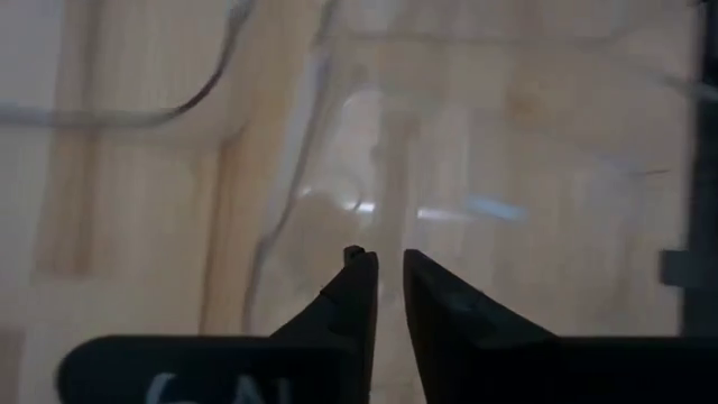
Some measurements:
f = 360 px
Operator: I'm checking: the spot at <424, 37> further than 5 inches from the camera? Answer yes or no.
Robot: Yes
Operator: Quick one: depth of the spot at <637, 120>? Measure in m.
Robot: About 0.294 meters.
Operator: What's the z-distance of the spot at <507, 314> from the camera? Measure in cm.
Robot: Close to 6.7 centimeters.
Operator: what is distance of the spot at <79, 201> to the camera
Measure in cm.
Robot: Depth: 21.2 centimeters.
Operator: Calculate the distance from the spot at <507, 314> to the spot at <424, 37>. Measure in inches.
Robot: Just about 9.4 inches.
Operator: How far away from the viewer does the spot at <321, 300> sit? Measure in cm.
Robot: It's about 7.2 centimeters away.
